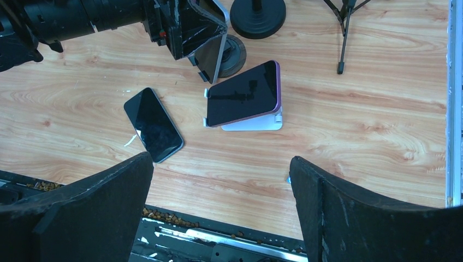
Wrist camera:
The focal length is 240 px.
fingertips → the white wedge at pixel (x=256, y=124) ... 27.6cm.
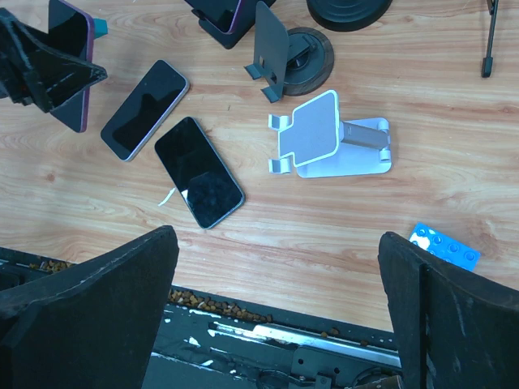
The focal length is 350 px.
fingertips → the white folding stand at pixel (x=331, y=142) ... 19.2cm.
